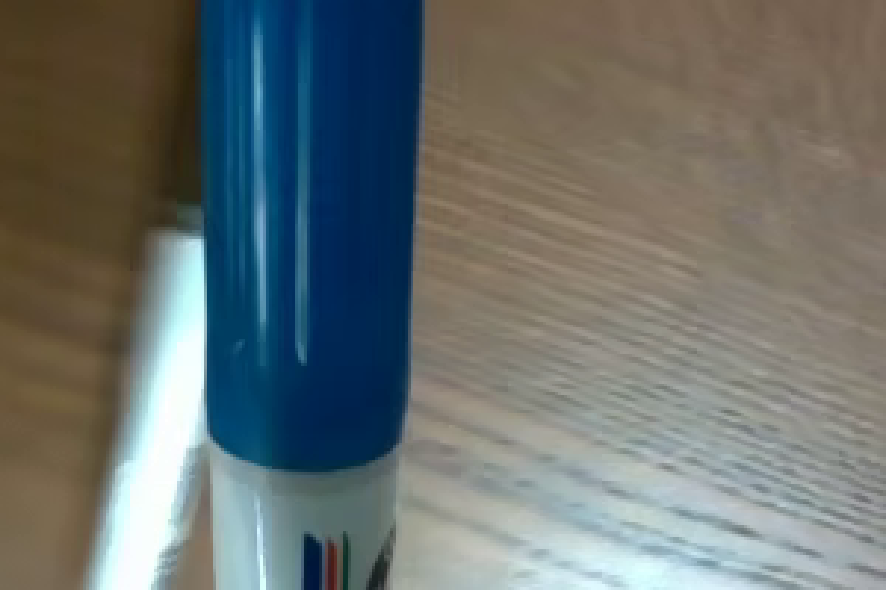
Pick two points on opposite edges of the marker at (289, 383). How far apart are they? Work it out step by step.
Physical span: about 1.4 cm
Edge pixels: (208, 383), (406, 383)
Span in pixels = 406 - 208 = 198 px
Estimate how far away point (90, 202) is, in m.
0.182
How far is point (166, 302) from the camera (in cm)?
18.0
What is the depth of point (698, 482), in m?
0.193
